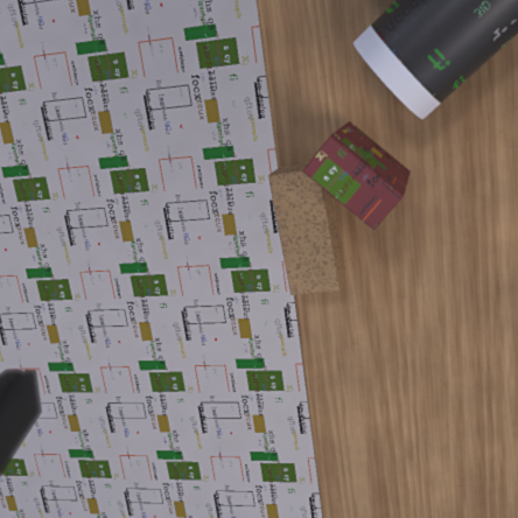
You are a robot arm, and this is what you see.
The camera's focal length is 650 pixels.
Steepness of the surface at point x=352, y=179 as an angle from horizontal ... 0 degrees
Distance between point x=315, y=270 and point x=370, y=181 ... 10 centimeters
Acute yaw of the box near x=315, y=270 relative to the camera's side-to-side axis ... 79 degrees
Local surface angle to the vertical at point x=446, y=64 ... 59 degrees
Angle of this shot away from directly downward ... 24 degrees
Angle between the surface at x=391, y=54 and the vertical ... 73 degrees
